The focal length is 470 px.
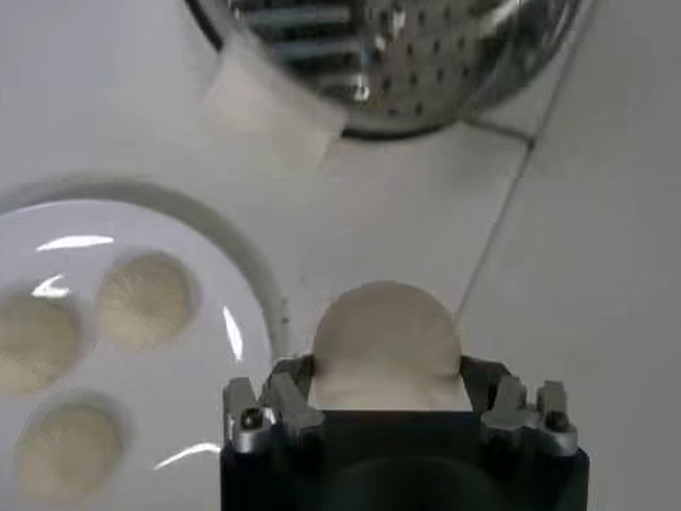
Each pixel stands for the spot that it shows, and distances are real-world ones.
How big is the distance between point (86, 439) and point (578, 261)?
0.59 m

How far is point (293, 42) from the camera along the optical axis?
1.130 ft

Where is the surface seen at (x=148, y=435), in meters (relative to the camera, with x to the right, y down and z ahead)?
(-0.188, 0.176, 0.463)

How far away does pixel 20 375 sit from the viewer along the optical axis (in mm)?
395

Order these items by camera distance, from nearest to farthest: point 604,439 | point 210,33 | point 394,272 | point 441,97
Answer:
point 210,33 < point 441,97 < point 394,272 < point 604,439

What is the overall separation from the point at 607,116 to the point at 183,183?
1.777 ft

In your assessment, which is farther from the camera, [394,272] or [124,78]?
[394,272]

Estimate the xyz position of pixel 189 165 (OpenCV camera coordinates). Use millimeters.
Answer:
(-148, -88, 467)

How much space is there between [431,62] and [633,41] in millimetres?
428

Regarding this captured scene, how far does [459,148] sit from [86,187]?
1.308 feet

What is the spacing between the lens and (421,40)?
1.201ft

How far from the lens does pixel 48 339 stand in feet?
1.34

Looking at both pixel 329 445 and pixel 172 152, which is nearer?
pixel 329 445

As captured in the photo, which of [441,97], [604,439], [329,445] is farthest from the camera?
[604,439]

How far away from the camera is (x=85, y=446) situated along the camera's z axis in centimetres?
42.6

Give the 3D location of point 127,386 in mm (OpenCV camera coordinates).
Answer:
(-204, 126, 456)

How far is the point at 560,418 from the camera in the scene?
152mm

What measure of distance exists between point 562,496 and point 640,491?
71.3 cm

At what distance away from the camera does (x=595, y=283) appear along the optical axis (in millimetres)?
614

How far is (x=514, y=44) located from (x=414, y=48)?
77 mm

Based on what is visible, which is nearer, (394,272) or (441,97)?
(441,97)

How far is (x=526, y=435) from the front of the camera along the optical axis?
0.499 feet

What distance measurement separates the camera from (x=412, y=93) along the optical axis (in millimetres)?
374
